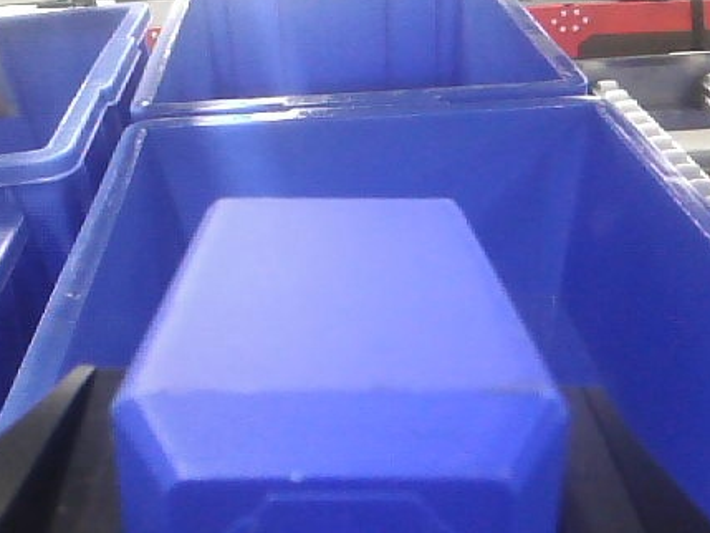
pixel (611, 313) depth estimate: 570 mm
spatial distance the empty blue bin at (664, 278) to pixel (323, 485): 461 mm
shallower of the empty blue bin at (664, 278) and pixel (278, 106): the empty blue bin at (664, 278)
camera-to-pixel (674, 86) distance: 1117 mm
pixel (338, 45) distance from viewpoint: 1010 mm
